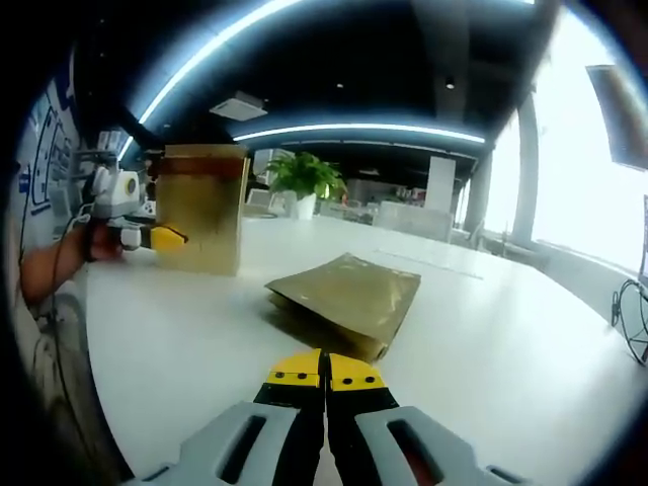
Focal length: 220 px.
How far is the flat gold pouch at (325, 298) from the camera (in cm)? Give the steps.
Real span ≈ 12.6 cm
Endpoints: (270, 281), (401, 322)
Span in pixels = √((401 − 270)² + (322 − 281)²) = 137 px
Distance from the camera = focal length × real span / span in pixels = 220 × 12.6 / 137 = 20.2 cm
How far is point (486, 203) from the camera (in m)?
3.308
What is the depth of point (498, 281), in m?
0.411
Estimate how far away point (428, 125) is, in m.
3.199
